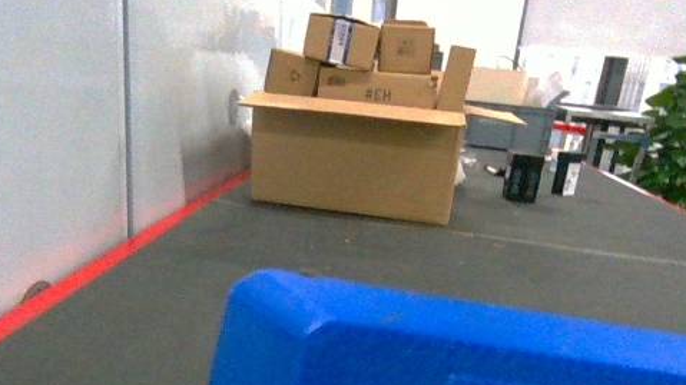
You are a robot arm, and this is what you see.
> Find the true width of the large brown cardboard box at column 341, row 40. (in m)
0.10 m.
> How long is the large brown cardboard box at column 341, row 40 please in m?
0.15 m.
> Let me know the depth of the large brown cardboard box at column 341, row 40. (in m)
1.27 m.
